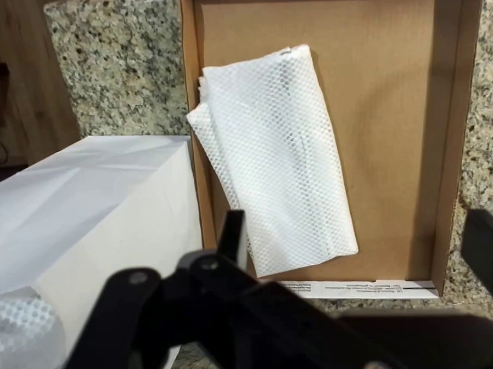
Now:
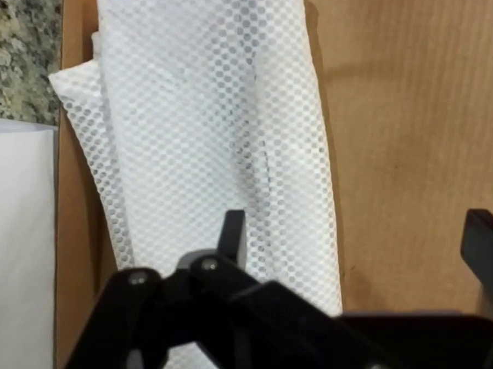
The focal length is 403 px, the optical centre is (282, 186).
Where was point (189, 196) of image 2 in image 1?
[263, 164]
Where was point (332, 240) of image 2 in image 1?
[340, 175]
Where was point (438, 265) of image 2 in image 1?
[395, 179]
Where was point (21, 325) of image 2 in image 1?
[195, 241]
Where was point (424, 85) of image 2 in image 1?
[378, 87]
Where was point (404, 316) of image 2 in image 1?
on the gripper
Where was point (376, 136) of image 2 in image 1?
[356, 117]
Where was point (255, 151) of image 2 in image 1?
[295, 137]
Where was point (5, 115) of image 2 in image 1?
[145, 132]
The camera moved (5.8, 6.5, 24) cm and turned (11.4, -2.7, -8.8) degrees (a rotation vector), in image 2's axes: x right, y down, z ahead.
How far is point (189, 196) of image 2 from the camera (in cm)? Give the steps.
In image 1: (263, 164)
Lens distortion: small
With the camera's turn undone = (263, 164) rotated by (-11.4, 2.7, 8.8) degrees = (279, 243)
Disparity in x = 279 − 189 = 90 px
Pixels from centre = 279 − 282 = -3 px
Depth = (focal length × move right − pixels from centre × move ahead) ÷ disparity = (403 × 5.8 − (-3) × 24) ÷ 90 = (2337.4 − (-72)) ÷ 90 = 2409.4 ÷ 90 = 26.8 cm
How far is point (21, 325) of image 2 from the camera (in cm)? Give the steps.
In image 1: (195, 241)
Lens distortion: small
With the camera's turn undone = (195, 241) rotated by (-11.4, 2.7, 8.8) degrees = (197, 311)
Disparity in x = 197 − 21 = 176 px
Pixels from centre = 197 − 282 = -85 px
Depth = (focal length × move right − pixels from centre × move ahead) ÷ disparity = (403 × 5.8 − (-85) × 24) ÷ 176 = (2337.4 − (-2040)) ÷ 176 = 4377.4 ÷ 176 = 24.9 cm
